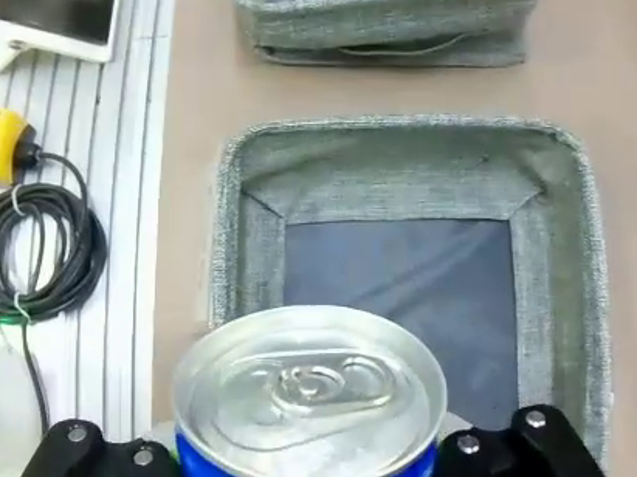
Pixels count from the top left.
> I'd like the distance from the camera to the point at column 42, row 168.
0.541 metres
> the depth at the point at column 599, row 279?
0.296 metres
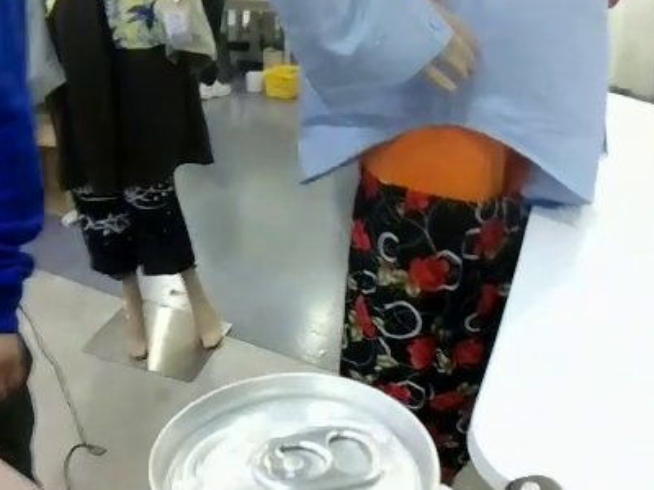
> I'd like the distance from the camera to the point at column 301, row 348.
1.829 metres
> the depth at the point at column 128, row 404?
1.583 metres
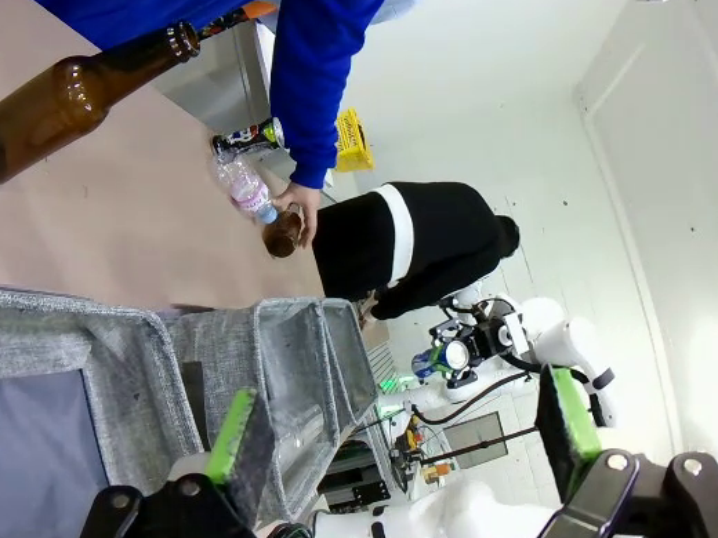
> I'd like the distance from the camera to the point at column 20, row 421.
0.274 metres
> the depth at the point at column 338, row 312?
1.030 metres
